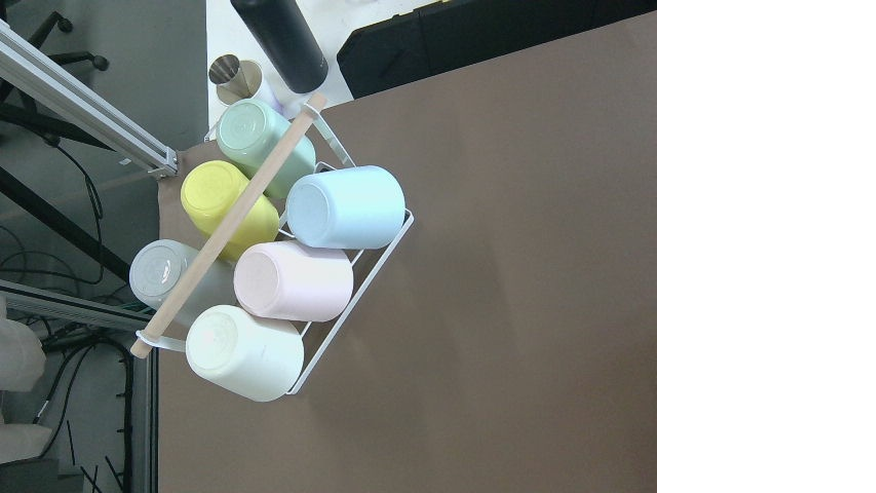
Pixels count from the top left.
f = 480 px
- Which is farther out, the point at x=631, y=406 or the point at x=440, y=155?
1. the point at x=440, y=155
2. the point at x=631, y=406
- 1
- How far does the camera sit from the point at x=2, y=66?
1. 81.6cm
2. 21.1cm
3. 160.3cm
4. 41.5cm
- 4
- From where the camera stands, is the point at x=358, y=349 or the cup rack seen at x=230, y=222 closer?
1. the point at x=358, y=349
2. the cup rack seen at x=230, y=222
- 2
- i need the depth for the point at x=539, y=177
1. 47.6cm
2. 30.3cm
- 1
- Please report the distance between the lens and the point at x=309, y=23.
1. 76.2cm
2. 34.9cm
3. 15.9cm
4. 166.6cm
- 1
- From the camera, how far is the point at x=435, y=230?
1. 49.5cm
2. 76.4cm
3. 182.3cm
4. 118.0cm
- 1
